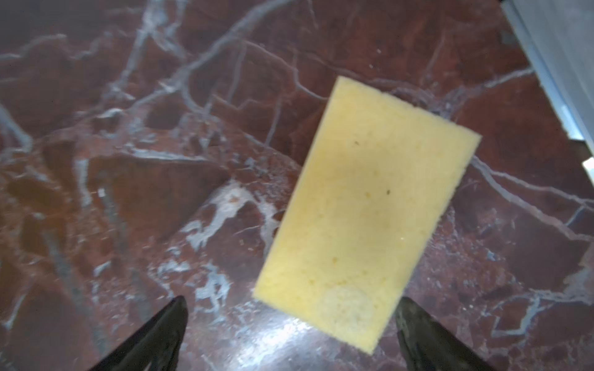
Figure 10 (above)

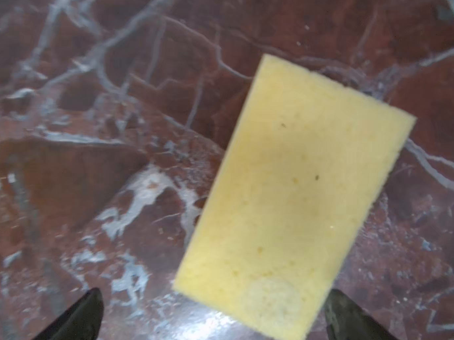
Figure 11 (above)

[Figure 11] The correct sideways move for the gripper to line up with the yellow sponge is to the right.
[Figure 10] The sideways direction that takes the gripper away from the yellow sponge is left.
